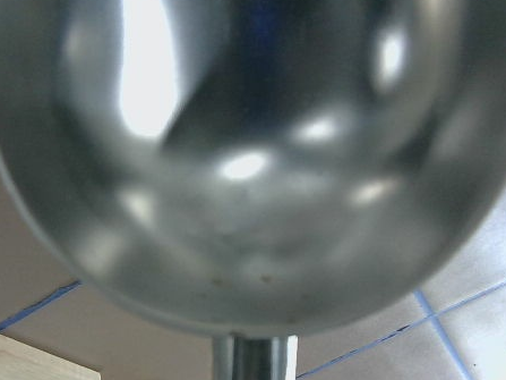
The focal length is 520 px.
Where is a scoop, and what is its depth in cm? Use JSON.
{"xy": [255, 138], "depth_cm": 12.0}
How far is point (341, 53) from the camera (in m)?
0.122
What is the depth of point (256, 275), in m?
0.113
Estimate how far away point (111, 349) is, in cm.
55.4
